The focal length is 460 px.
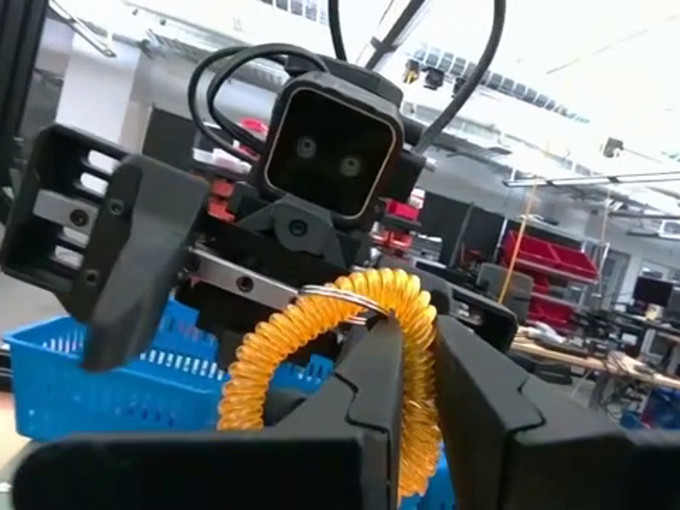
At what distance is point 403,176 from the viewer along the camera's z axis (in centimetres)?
19.5

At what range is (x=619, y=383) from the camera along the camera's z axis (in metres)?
2.583

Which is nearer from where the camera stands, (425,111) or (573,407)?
(573,407)

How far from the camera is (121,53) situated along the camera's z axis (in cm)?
446.2

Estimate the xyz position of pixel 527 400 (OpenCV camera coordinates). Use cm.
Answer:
(2.7, 2.1, 6.3)

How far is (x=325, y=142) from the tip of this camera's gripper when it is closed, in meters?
0.099

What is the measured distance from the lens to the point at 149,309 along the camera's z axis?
0.364 ft

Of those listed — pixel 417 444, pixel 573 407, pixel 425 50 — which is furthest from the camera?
pixel 425 50

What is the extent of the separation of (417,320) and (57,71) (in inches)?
207.35

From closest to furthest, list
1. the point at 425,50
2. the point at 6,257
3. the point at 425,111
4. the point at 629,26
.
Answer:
1. the point at 6,257
2. the point at 629,26
3. the point at 425,50
4. the point at 425,111

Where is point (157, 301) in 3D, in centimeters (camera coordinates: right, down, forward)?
(-4.5, 1.2, 11.7)

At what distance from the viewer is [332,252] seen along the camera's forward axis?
178 mm

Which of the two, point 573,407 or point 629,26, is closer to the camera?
point 573,407

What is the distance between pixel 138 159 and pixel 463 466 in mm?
129

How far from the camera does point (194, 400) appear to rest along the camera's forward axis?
0.772 ft

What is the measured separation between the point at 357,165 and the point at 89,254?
0.330 feet

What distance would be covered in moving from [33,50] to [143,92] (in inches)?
175.28

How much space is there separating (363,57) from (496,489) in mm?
3456

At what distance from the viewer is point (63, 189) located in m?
0.169

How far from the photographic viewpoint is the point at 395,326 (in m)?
0.097

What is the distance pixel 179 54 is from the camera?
4.515m

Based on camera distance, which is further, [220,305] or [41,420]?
[41,420]

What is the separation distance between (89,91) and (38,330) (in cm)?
499.8

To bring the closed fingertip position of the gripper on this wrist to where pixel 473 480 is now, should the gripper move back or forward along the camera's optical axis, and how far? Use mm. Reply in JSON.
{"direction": "back", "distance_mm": 37}

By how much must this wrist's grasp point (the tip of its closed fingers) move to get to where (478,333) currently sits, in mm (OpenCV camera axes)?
(40, 14, 78)

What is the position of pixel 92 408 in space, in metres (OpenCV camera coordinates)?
(-0.127, 0.079, 0.240)

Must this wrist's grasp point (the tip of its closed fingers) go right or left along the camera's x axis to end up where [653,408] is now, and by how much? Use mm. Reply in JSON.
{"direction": "right", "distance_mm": 1893}
